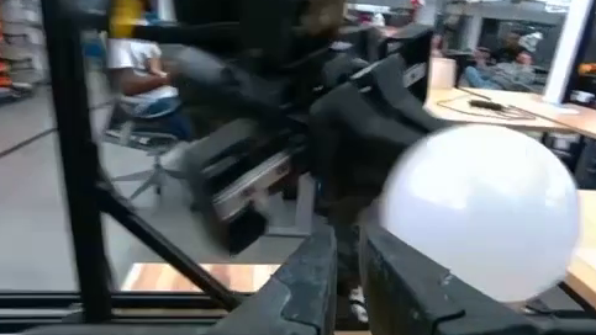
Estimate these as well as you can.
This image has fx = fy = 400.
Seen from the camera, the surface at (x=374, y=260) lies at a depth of 8.9 cm.
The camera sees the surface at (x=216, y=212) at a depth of 16.5 cm.
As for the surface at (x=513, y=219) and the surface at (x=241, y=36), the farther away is the surface at (x=241, y=36).
